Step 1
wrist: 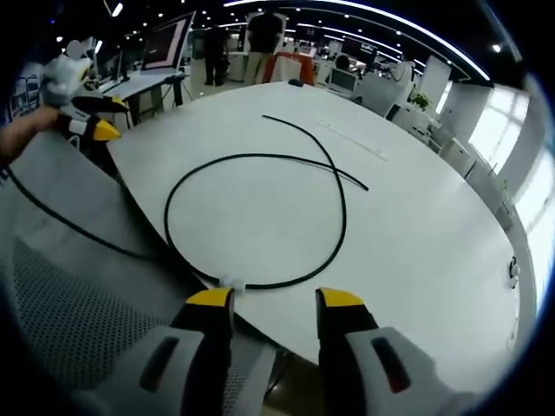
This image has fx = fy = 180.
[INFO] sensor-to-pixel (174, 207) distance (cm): 27.4
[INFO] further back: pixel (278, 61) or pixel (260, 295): pixel (278, 61)
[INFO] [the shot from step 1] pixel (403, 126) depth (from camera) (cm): 210.6
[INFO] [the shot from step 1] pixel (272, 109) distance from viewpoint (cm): 58.9
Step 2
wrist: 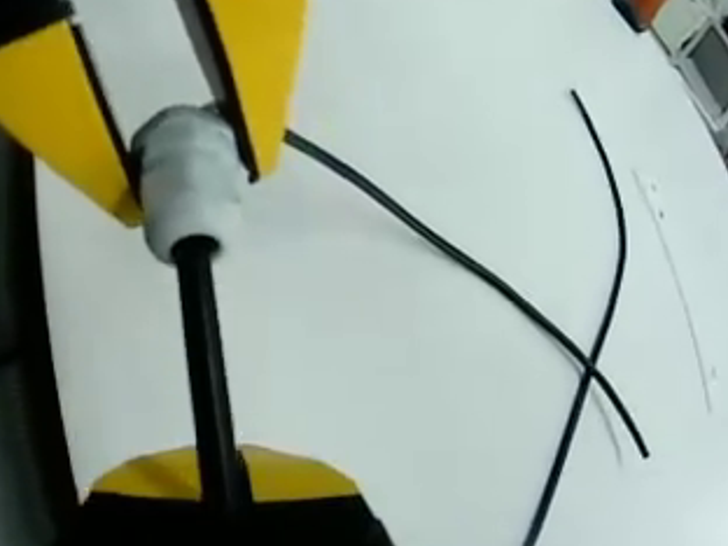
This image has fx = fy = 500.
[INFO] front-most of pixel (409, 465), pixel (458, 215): pixel (409, 465)
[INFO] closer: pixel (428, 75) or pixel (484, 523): pixel (484, 523)
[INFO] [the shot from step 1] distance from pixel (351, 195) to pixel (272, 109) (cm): 43.9
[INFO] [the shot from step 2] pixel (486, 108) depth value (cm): 37.8
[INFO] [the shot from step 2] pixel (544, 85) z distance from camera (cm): 45.7
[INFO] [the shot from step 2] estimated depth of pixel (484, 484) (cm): 25.0
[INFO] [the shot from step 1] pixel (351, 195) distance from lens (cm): 35.7
